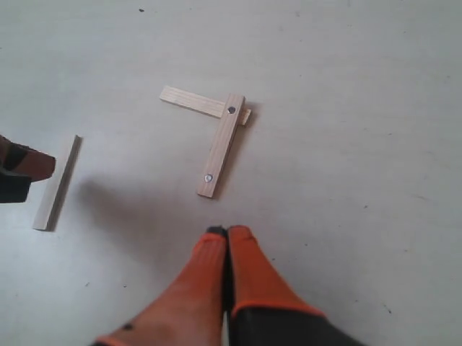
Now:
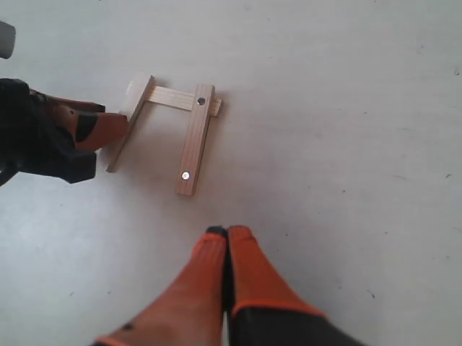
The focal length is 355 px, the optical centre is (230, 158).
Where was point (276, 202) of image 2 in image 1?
[296, 212]
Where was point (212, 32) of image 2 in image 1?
[247, 47]
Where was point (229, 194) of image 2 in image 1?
[250, 200]
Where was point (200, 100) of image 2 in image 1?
[230, 109]
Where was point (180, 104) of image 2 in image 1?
[210, 111]
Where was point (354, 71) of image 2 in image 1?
[381, 93]
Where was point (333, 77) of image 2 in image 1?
[361, 98]
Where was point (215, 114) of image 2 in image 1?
[243, 123]
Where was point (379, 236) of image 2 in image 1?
[398, 253]
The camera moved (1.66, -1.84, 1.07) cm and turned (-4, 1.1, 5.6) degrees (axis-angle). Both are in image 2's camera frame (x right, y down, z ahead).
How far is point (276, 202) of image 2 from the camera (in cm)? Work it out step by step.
Same point in image 1: (296, 212)
Lens distortion: small
Corrected for the turn = (296, 212) rotated by (4, -1.1, -5.6) degrees = (292, 180)
Parallax in y = 180 - 202 = -22 px
Pixels from centre = 180 - 158 = 22 px
Depth = (focal length · move down - pixels from centre · move ahead) / parallax = (355 · (-1.84) - 22 · 1.07) / (-22) = (-653.2 - 23.54) / (-22) = -676.74 / (-22) = 30.8 cm
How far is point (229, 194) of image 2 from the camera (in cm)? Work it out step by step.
Same point in image 1: (250, 200)
Lens distortion: small
Corrected for the turn = (250, 200) rotated by (4, -1.1, -5.6) degrees = (246, 173)
Parallax in y = 173 - 194 = -21 px
Pixels from centre = 173 - 158 = 15 px
Depth = (focal length · move down - pixels from centre · move ahead) / parallax = (355 · (-1.84) - 15 · 1.07) / (-21) = (-653.2 - 16.05) / (-21) = -669.25 / (-21) = 31.9 cm
